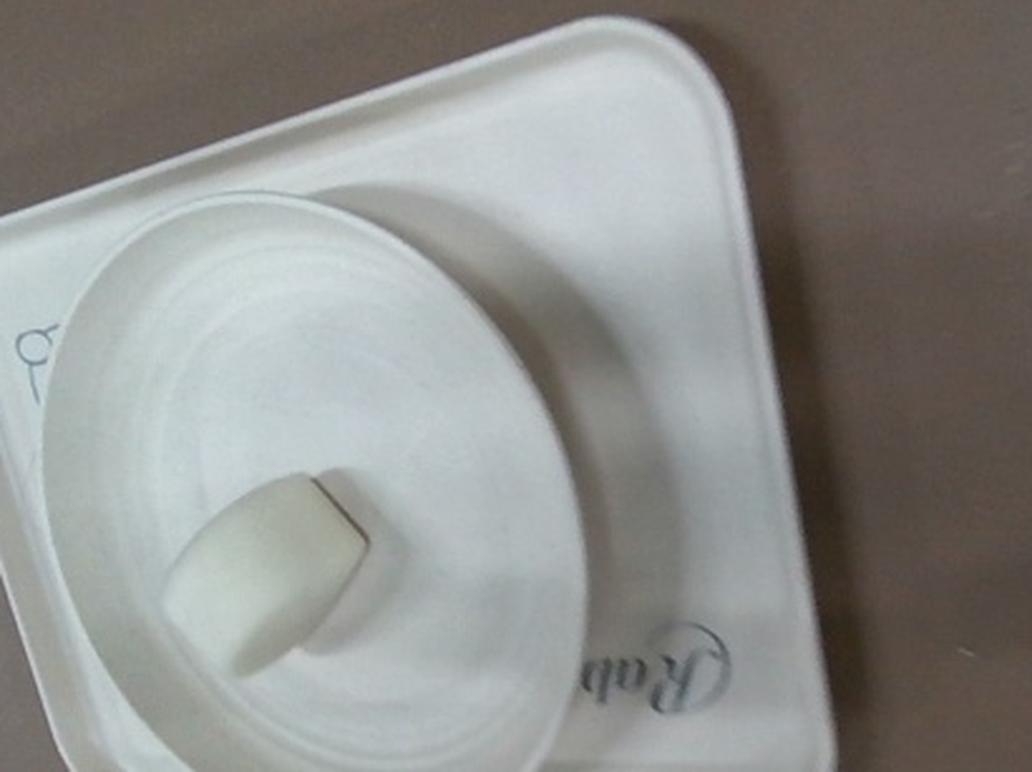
tray position in the image: column 703, row 267
bun position in the image: column 270, row 574
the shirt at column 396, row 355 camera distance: Not in the image
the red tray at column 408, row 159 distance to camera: Red tray not found
